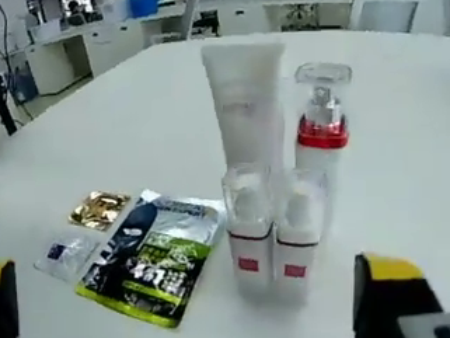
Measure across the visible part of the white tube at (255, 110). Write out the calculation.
Actual size ≈ 4.7 cm
Opposite edges: (216, 110), (281, 110)
Size in pixels = 281 − 216 = 65 px
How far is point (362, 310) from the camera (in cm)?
6.7
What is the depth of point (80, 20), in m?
3.94
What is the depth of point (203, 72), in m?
0.78
